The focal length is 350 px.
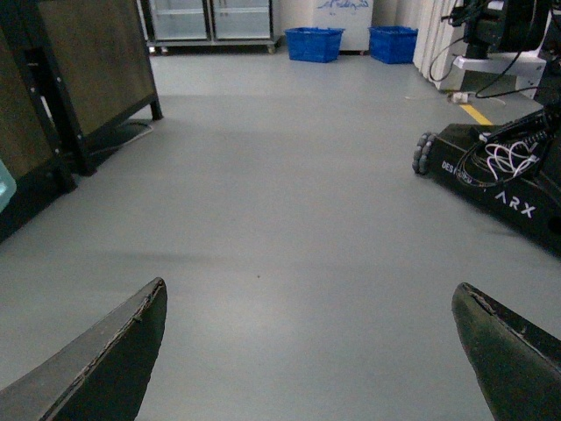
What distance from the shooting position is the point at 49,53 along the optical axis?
3.692 feet

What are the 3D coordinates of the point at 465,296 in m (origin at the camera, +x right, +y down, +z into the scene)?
(0.050, 0.022, 0.094)

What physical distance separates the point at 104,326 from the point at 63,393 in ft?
0.052

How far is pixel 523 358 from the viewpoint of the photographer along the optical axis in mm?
73

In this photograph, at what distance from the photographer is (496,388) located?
82 millimetres

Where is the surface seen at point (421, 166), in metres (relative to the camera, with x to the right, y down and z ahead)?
(0.497, -0.172, 1.232)

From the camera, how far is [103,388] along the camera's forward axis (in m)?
0.069

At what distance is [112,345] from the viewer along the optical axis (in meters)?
0.071

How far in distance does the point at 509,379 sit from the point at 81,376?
9.0 centimetres

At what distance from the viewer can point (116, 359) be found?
7.2 cm

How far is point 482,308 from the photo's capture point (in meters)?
0.086

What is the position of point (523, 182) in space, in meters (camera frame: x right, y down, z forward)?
(0.642, -0.084, 0.915)

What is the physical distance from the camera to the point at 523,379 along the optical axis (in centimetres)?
7.4

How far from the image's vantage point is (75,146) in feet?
4.231
